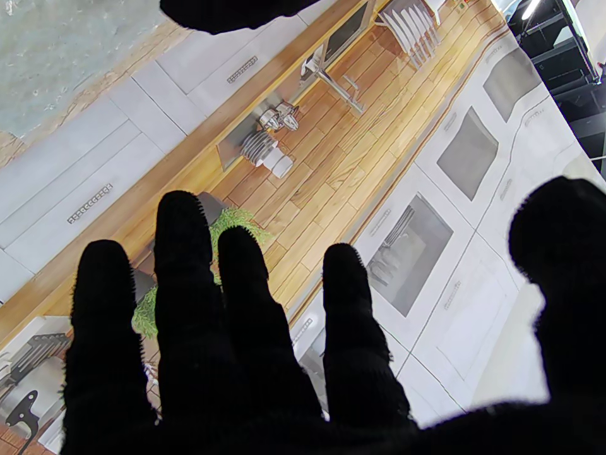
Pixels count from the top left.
If I'm looking through this camera, how far away is the spot at pixel x=430, y=133 (metres)? Answer: 0.795
How far into the scene is the spot at pixel x=237, y=217, counting from the camera (metres)? Answer: 0.566
How far is the spot at pixel x=237, y=217 away from the spot at pixel x=430, y=133 (metres)? Answer: 0.489
So how far away from us is the spot at pixel x=351, y=184 in this picture (metres)? Answer: 0.677
How much more depth does the spot at pixel x=292, y=53 have than the spot at pixel x=40, y=160 (metres)? Answer: 0.239
hey which is further back, the spot at pixel x=554, y=127 or the spot at pixel x=285, y=243 Answer: spot at pixel x=554, y=127
